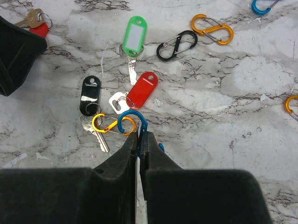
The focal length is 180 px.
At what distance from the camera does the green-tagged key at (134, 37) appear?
21.2 centimeters
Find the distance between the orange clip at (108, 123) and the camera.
21.9 centimeters
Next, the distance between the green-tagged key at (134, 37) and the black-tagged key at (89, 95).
8.6 centimeters
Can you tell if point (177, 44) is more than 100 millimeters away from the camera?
Yes
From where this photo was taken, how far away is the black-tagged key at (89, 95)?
21.7 centimeters
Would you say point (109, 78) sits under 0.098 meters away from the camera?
No
